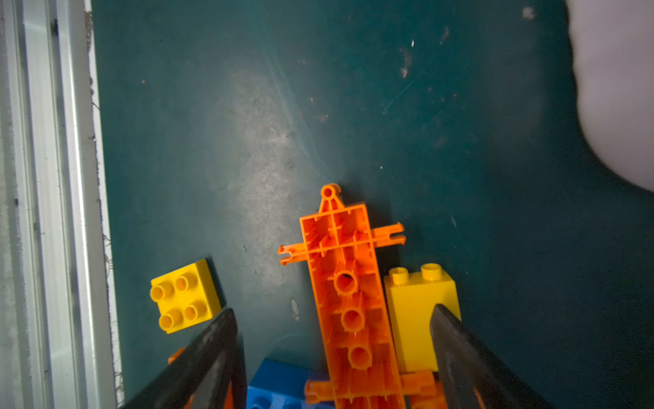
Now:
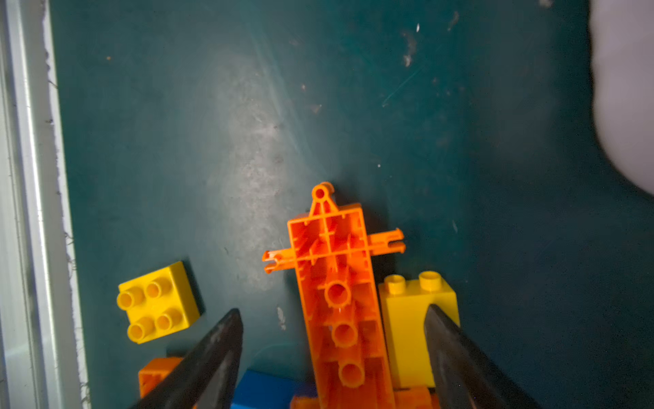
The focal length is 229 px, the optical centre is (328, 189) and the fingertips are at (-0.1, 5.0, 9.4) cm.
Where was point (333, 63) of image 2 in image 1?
[337, 78]
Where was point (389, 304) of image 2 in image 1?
[393, 293]
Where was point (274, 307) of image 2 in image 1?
[288, 299]
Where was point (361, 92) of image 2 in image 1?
[363, 102]
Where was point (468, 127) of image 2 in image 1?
[462, 130]
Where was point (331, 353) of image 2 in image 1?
[342, 340]
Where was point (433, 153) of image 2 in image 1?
[430, 154]
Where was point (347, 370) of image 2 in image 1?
[356, 354]
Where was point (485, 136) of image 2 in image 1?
[478, 138]
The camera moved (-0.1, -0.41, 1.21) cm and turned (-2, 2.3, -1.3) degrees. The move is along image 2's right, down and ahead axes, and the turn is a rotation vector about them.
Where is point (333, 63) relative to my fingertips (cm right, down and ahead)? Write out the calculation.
In image 1: (337, 78)
Lens distortion: small
With the camera's turn undone = (337, 78) rotated by (2, -2.3, 1.3) degrees = (331, 68)
Disparity in y = 68 - 63 = 5 px, too small to triangulate
Estimated depth: about 11.4 cm
Right of the camera: about 0.2 cm
Down from the camera: about -5.8 cm
Offset = (right, down, depth) - fingertips = (0.2, -5.8, 11.4) - (-0.1, 5.0, 9.4) = (0.3, -10.8, 2.0) cm
Between the fingers? no
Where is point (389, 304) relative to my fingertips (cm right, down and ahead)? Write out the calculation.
In image 1: (393, 293)
Lens distortion: small
With the camera's turn undone = (393, 293) rotated by (2, -2.3, 1.3) degrees = (380, 284)
Disparity in y = 284 - 304 = -20 px
Pixels from centre = 284 - 189 = 95 px
Depth = (focal length * move down - pixels from centre * move ahead) / disparity = (229 * (-0.41) - 95 * 1.21) / (-20) = (-93.89 - 114.95) / (-20) = -208.84 / (-20) = 10.4 cm
Right of the camera: about 2.8 cm
Down from the camera: about 4.9 cm
Offset = (right, down, depth) - fingertips = (2.8, 4.9, 10.4) - (-0.1, 5.0, 9.4) = (2.9, -0.1, 1.0) cm
Between the fingers? maybe
